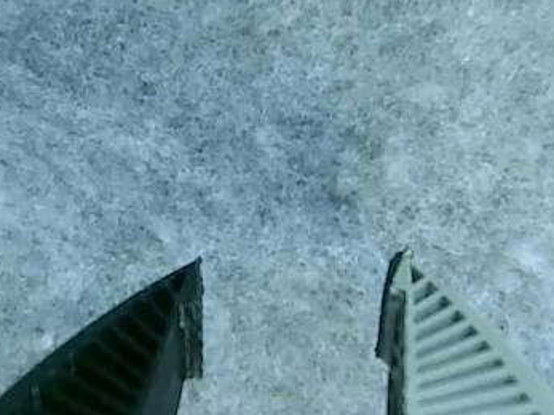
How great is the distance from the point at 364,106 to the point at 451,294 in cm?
4.0

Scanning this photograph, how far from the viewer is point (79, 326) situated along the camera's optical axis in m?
0.137

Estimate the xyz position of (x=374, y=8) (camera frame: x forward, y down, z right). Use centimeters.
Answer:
(13.3, -3.7, 1.8)

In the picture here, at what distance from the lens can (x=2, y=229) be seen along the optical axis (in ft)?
0.436

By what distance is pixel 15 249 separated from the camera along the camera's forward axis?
133mm

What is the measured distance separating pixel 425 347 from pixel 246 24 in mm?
66

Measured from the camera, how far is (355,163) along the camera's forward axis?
0.136 m

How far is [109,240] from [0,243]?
0.020 m

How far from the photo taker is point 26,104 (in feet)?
0.427

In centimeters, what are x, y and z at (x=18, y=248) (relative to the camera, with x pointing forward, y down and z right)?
(13.3, 0.8, -4.8)

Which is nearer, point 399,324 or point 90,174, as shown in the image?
point 399,324

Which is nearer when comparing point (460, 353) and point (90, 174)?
point (460, 353)

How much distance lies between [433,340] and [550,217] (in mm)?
51

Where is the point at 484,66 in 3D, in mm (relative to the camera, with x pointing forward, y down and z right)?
(136, -26, 39)

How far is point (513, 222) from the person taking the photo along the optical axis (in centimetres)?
14.0

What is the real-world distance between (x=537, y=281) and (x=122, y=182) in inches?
3.22

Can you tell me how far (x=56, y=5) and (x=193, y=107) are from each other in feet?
0.101

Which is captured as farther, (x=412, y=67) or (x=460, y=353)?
(x=412, y=67)

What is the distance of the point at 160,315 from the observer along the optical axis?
114 millimetres

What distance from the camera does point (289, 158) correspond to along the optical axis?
0.135 meters

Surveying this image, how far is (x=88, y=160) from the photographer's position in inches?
5.21
